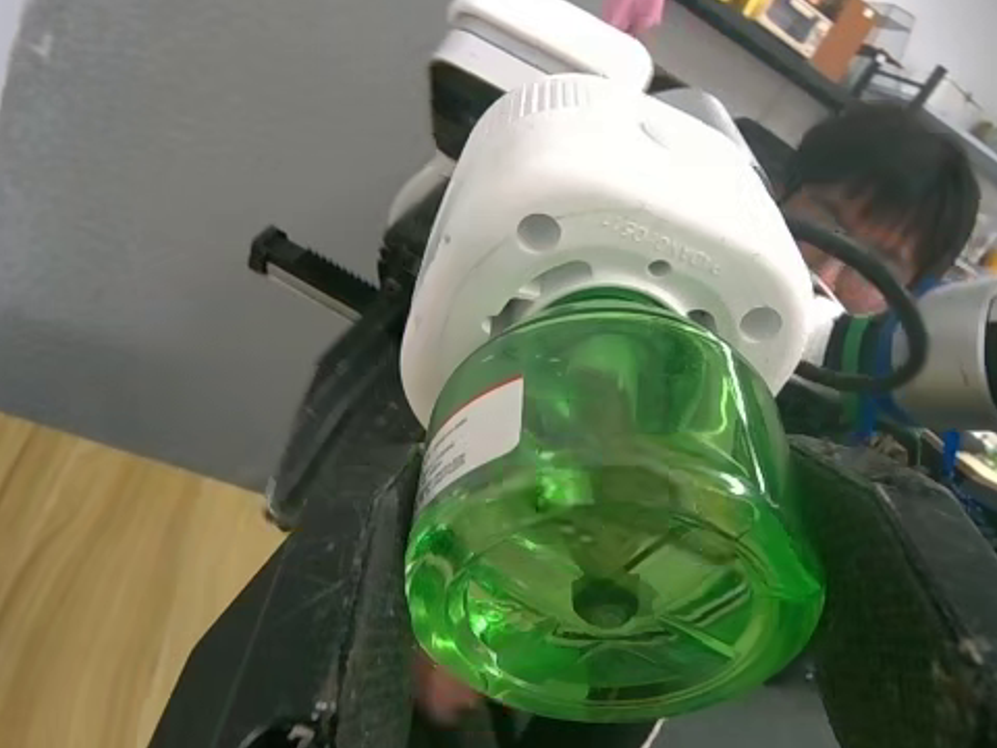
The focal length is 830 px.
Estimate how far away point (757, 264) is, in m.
0.107
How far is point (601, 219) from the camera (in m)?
0.103
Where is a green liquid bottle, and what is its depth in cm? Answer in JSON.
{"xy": [611, 566], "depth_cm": 8.1}
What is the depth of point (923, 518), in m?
0.071
